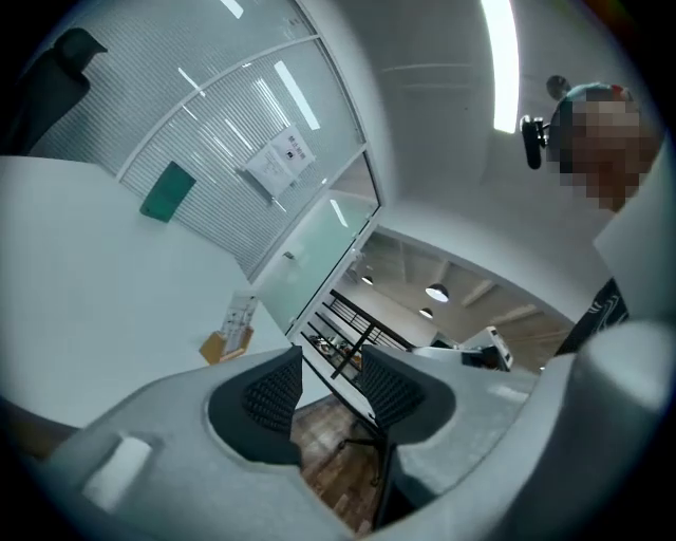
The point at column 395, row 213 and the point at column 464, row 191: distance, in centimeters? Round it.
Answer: 123 centimeters
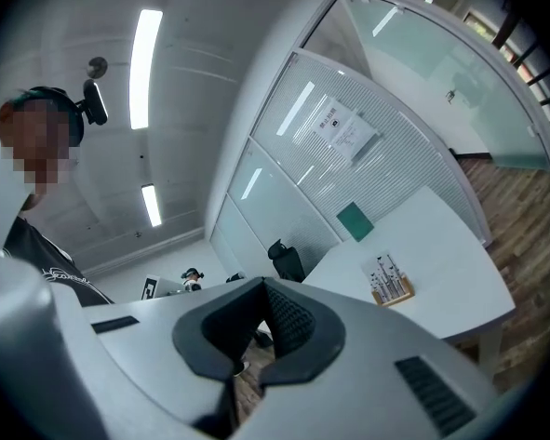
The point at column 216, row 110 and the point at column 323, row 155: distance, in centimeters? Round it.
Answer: 201 centimeters
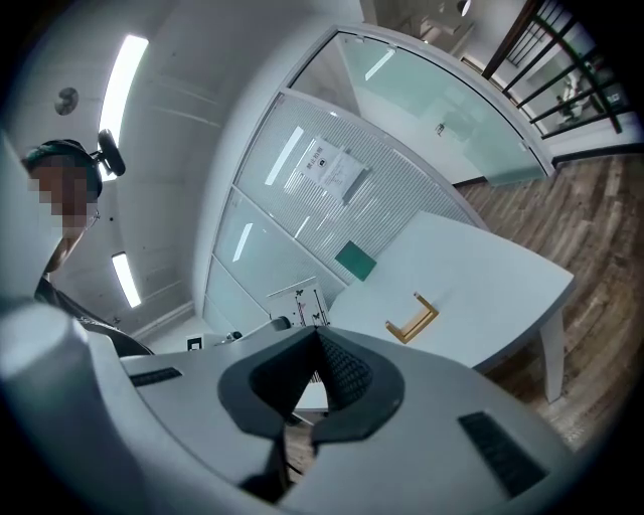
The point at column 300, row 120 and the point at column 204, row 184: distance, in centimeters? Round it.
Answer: 154 centimeters
